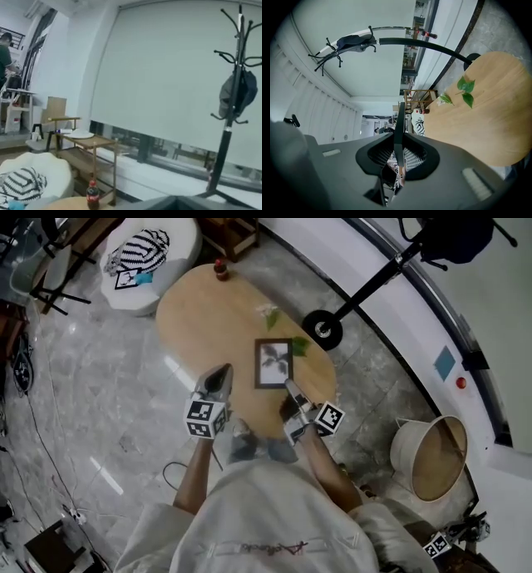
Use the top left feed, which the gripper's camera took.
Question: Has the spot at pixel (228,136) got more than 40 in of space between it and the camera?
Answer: No.

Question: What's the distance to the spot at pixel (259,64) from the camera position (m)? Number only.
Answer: 0.446

